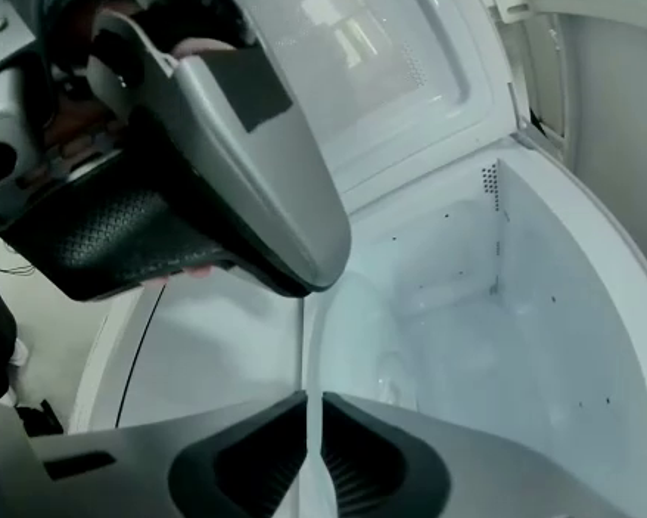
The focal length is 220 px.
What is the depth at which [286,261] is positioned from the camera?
0.08m

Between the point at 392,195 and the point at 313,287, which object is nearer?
the point at 313,287

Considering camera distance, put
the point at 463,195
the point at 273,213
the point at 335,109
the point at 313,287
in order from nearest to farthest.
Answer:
1. the point at 273,213
2. the point at 313,287
3. the point at 335,109
4. the point at 463,195

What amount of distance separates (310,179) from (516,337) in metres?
0.36

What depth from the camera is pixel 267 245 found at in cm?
7.6

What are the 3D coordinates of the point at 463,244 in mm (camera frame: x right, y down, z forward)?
(172, -21, 253)

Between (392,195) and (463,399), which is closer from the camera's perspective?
(392,195)

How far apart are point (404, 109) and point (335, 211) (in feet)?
0.42

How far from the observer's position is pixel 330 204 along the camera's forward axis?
86mm

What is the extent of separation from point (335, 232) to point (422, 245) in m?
0.21

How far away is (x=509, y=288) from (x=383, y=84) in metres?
0.28

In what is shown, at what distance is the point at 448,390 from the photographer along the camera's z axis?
28.3 centimetres

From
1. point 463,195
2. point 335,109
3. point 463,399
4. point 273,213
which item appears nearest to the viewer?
point 273,213

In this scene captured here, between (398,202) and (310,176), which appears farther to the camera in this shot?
(398,202)

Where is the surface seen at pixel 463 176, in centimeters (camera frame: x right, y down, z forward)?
(12.3, -7.5, 17.7)

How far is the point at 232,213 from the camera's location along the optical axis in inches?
2.68

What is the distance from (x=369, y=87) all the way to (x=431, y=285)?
282mm

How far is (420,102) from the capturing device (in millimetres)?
147

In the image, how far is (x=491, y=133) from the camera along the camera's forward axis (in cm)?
14.7

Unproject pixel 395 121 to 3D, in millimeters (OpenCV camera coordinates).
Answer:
(57, -108, 159)

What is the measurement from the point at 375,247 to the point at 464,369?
0.781 ft

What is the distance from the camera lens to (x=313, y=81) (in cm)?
14.5

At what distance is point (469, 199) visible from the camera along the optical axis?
0.642 ft
